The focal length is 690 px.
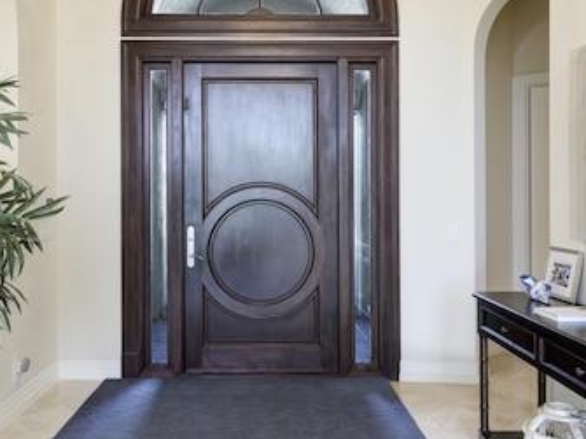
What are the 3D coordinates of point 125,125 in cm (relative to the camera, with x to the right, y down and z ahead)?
(-114, -64, 465)

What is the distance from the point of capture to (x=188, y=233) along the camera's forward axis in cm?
474

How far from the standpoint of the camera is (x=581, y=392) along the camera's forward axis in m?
2.25

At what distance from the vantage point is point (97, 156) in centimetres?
466

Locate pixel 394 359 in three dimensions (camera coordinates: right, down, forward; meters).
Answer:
(0.69, 0.96, 4.72)

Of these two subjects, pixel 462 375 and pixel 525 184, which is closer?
pixel 462 375

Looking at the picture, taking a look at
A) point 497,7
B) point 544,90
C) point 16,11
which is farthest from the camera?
point 544,90

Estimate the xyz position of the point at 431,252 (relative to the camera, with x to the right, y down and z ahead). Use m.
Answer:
(0.95, 0.23, 4.70)

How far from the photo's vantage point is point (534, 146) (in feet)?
18.5

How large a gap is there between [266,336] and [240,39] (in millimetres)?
2061

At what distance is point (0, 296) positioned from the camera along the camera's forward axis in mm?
2223

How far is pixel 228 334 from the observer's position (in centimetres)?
481

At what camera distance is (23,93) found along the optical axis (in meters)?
4.00

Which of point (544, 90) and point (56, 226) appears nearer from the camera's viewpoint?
point (56, 226)

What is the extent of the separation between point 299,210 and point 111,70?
1.61 meters

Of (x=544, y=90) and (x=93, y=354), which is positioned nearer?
(x=93, y=354)

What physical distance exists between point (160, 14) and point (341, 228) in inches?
76.4

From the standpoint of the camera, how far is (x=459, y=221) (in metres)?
4.66

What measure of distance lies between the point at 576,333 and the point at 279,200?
2692 millimetres

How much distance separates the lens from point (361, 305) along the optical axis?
4.88 m

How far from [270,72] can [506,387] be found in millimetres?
2632

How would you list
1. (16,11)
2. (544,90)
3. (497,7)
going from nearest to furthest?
1. (16,11)
2. (497,7)
3. (544,90)

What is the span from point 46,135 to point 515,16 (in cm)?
379
